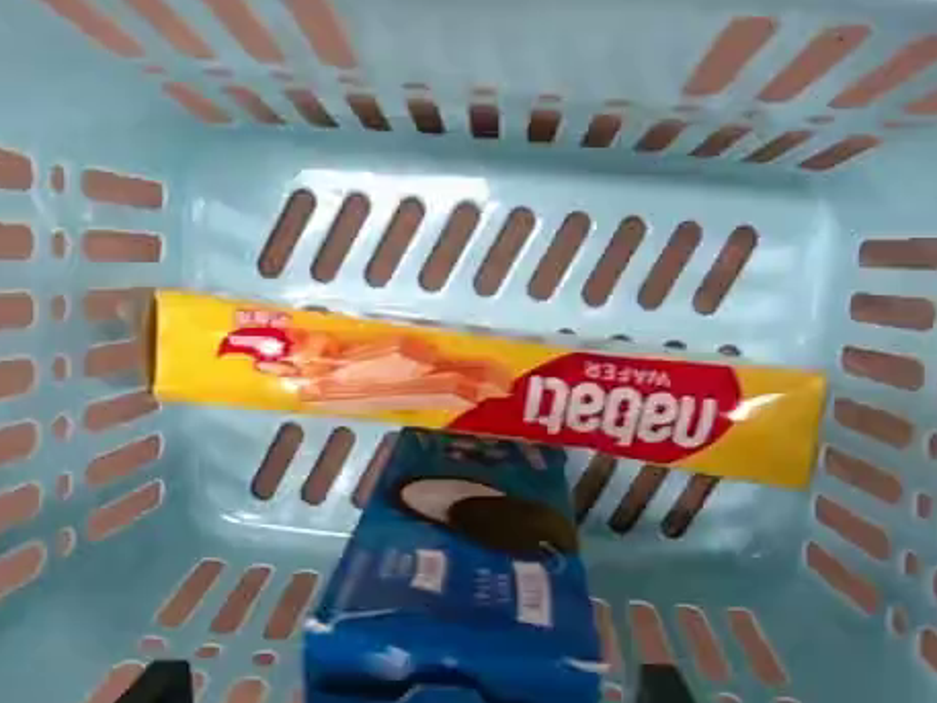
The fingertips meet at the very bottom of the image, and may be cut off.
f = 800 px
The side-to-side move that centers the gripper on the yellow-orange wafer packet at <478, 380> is 1.2 cm right.
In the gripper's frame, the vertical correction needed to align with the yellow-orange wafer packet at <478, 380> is 5.3 cm up.
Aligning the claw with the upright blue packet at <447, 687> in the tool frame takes 0.6 cm right and 0.4 cm down.
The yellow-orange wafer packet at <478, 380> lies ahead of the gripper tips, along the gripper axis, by 7.5 cm.
